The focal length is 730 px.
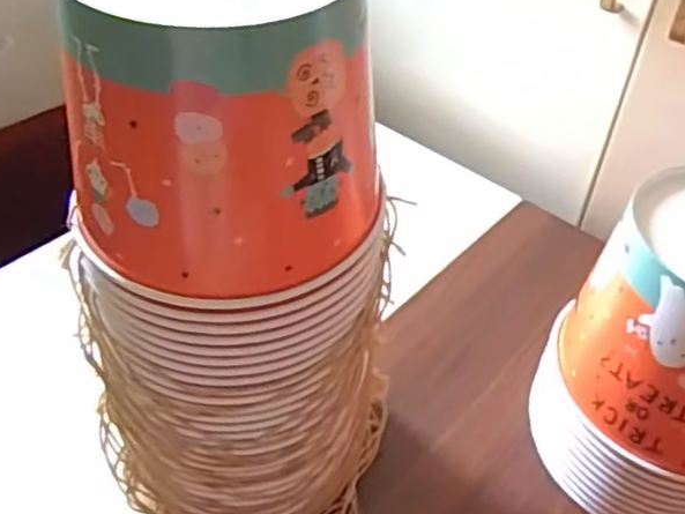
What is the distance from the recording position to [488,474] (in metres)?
0.538

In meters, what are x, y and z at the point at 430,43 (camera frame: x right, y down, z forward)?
(0.117, -0.285, 0.955)

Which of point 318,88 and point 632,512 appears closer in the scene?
point 318,88

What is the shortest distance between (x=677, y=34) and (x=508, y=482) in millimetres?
385

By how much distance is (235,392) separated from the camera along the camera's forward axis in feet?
1.295

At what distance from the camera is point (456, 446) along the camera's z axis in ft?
1.814

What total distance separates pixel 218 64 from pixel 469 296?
1.362 ft

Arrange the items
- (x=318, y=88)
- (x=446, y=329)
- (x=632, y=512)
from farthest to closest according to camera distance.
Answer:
1. (x=446, y=329)
2. (x=632, y=512)
3. (x=318, y=88)

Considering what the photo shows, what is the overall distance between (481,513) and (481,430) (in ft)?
0.224

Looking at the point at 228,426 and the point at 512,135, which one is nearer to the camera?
the point at 228,426

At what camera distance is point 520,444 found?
1.834 ft

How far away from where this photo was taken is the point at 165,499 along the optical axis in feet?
1.575

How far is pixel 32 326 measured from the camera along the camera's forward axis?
0.723 meters

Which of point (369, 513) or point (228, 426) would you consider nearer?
point (228, 426)

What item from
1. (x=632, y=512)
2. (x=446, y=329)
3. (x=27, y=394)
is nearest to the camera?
(x=632, y=512)

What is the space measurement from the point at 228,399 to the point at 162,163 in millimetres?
136

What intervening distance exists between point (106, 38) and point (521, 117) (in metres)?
0.742

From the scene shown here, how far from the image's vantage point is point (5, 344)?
70.8 cm

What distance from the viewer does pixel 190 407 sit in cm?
39.8

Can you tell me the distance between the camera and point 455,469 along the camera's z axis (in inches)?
21.16

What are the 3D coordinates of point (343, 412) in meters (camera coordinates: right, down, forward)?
(0.001, 0.095, 0.455)

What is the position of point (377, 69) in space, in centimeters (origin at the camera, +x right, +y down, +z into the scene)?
(4.7, -25.4, 97.7)

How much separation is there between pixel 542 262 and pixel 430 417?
21.0cm
